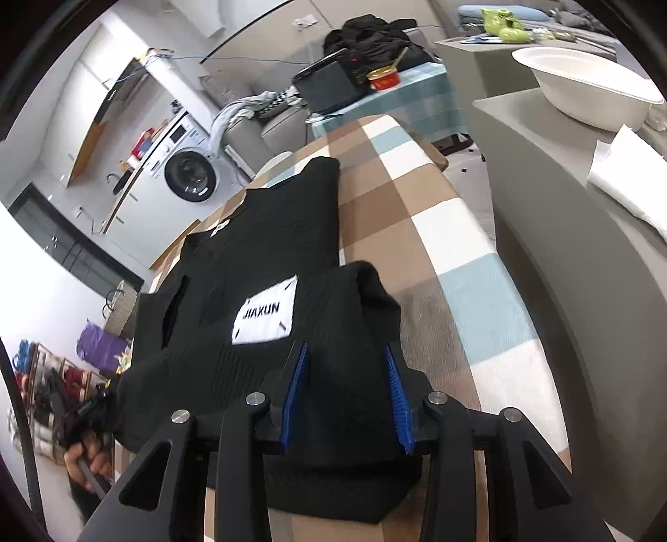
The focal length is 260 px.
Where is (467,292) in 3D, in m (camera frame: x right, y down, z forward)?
(0.083, 0.005, 0.155)

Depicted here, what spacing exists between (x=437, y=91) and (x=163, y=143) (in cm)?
196.9

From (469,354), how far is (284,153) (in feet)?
5.26

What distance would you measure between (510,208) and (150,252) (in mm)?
3106

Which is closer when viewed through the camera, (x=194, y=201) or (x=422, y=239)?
(x=422, y=239)

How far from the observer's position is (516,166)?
16.4 centimetres

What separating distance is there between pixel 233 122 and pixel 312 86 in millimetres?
848

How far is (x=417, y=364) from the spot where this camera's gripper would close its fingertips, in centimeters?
5.1

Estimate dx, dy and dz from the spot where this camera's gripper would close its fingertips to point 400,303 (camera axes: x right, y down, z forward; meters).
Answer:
(0.040, -0.024, 0.049)

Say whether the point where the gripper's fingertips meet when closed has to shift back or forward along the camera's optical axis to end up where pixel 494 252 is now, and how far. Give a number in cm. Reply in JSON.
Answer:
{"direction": "forward", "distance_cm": 2.9}

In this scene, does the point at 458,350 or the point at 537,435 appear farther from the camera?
the point at 458,350

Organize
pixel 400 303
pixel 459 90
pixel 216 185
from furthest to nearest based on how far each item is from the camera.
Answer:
pixel 216 185, pixel 459 90, pixel 400 303

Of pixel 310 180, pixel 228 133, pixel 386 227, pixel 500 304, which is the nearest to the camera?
pixel 500 304

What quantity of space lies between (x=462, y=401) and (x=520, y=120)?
0.708 ft

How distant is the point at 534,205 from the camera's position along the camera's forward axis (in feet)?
0.53

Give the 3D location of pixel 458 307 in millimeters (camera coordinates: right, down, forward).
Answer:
(75, 14, 154)

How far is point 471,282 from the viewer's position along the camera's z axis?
157mm

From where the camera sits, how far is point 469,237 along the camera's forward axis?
17.4 cm

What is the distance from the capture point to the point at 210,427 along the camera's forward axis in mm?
64

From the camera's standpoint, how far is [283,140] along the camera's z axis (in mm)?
1477

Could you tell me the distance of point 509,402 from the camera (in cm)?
10.8

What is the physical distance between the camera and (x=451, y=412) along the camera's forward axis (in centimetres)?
6.7

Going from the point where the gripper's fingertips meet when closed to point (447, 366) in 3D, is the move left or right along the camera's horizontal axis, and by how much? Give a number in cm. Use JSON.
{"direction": "right", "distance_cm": 6.1}

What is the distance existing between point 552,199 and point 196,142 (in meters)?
2.16

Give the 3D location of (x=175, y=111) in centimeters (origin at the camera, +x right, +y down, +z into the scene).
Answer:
(-135.4, -140.8, 134.6)

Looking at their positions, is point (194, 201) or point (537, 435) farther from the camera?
point (194, 201)

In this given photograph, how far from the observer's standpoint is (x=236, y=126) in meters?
1.33
